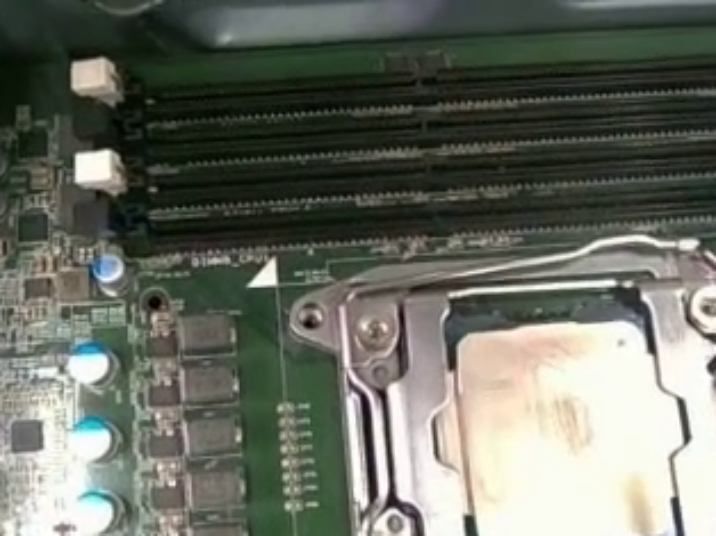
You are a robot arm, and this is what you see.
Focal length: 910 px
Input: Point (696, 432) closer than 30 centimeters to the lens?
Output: yes
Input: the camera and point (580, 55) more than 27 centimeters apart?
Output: no
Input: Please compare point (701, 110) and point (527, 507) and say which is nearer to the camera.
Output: point (527, 507)
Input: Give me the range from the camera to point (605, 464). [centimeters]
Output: 17.7
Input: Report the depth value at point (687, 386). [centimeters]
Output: 18.3
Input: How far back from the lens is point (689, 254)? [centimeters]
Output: 19.5
